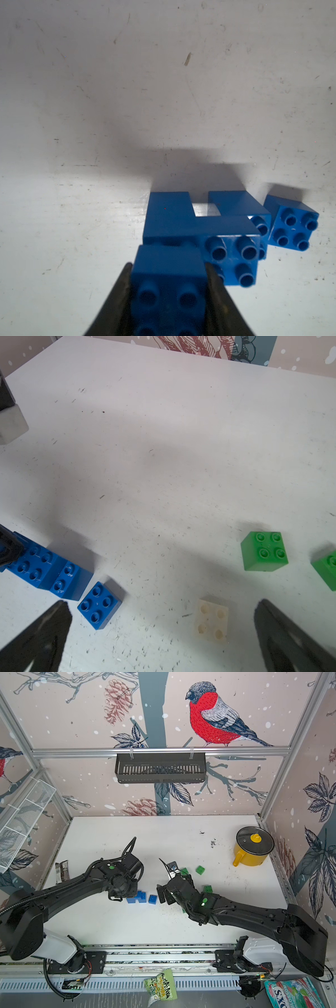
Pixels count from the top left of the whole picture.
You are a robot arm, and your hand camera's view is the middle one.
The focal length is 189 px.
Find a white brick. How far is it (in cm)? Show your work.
Pixel: (212, 619)
Opposite edges: (195, 617), (227, 624)
Size in pixels = √((227 − 195)² + (624 − 617)²) = 33 px
Actual size ≈ 3.1 cm
Depth = focal length × actual size / size in pixels = 189 × 3.1 / 33 = 17.8 cm
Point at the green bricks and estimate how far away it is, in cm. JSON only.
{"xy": [264, 551], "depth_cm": 19.5}
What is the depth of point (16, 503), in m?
0.293
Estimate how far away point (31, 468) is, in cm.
32.5
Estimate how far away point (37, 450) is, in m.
0.344
